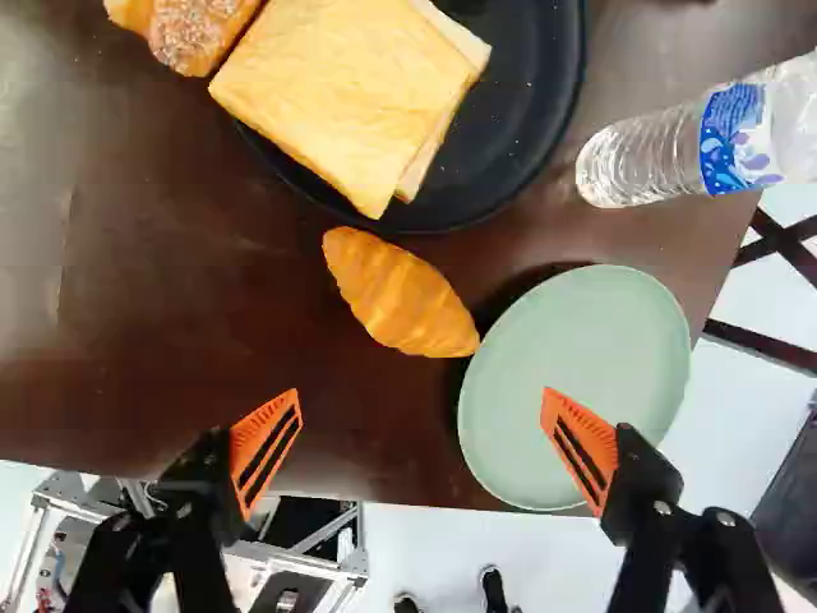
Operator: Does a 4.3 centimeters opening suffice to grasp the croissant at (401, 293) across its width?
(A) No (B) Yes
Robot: A
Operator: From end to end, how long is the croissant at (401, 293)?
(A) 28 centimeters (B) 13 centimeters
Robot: B
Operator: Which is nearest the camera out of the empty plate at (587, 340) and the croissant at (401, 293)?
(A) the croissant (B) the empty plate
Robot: A
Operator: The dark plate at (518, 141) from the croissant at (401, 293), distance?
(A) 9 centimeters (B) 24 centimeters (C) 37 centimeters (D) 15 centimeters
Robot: D
